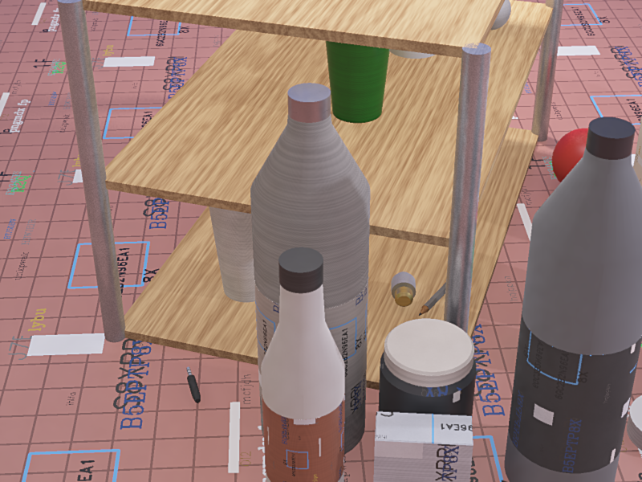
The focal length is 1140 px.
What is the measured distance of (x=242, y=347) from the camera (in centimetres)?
103.5

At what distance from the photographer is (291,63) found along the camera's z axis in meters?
1.160

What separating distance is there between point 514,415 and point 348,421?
134mm

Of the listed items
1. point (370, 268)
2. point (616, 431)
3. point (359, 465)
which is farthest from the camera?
point (370, 268)

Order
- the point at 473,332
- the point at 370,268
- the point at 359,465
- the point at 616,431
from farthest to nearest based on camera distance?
the point at 370,268 > the point at 473,332 > the point at 359,465 > the point at 616,431

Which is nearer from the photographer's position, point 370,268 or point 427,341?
point 427,341

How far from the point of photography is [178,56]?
1580mm

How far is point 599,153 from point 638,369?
13.52 inches

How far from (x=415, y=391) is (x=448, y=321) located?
8.9 centimetres

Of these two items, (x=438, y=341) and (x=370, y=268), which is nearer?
(x=438, y=341)

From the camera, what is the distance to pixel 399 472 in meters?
0.844

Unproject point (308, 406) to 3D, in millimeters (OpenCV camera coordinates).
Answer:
(-9, 116, 794)

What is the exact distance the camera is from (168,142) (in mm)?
1022

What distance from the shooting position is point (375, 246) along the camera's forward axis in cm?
117.1

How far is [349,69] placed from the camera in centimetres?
101.6

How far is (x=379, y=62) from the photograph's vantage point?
1018 mm

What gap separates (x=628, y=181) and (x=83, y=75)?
43.3cm

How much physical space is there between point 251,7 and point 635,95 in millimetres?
767

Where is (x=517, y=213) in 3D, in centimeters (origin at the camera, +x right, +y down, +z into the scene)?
(21.4, -3.0, 123.8)

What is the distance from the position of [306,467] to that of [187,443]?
0.156 m

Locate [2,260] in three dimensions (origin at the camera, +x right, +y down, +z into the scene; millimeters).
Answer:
(-327, 20, 1168)

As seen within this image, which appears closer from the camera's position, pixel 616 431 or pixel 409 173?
pixel 616 431

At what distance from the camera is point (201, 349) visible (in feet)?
3.407
